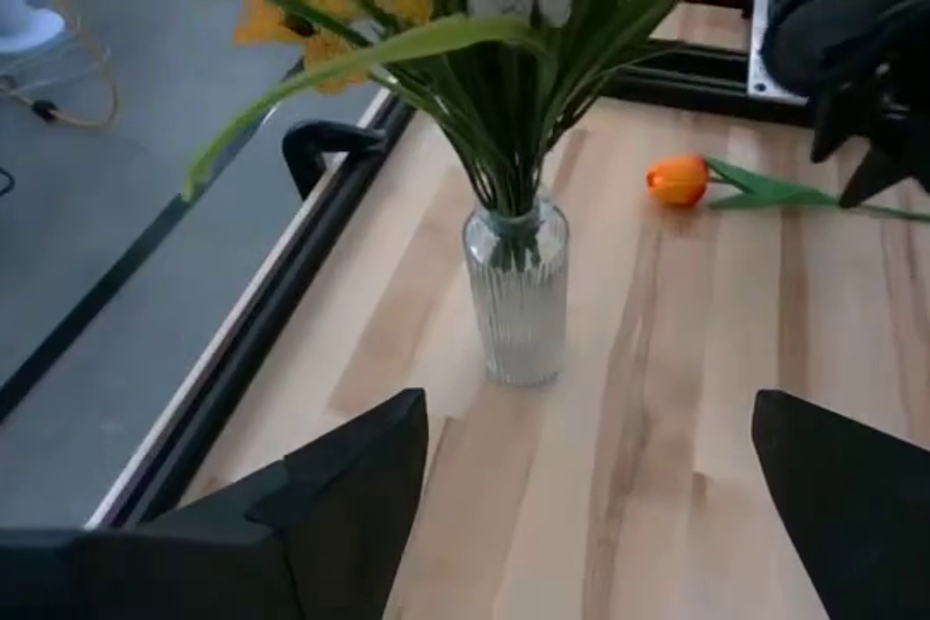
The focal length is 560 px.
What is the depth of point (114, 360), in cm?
134.0
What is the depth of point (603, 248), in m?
0.40
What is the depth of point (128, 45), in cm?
206.1
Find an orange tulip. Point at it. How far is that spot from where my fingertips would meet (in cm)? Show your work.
Where the fingertips would meet: pixel (595, 412), depth ≈ 11.0 cm
Orange tulip: pixel (677, 179), depth ≈ 40.4 cm
Ahead = object depth - fingertip depth = 40.4 - 11.0 = 29.4 cm
Right of the fingertips ≈ 8.7 cm
Down from the fingertips ≈ -11.7 cm
Total distance = sqrt(ahead^2 + right^2 + down^2) = sqrt(29.4^2 + 8.7^2 + (-11.7)^2) = 32.8 cm
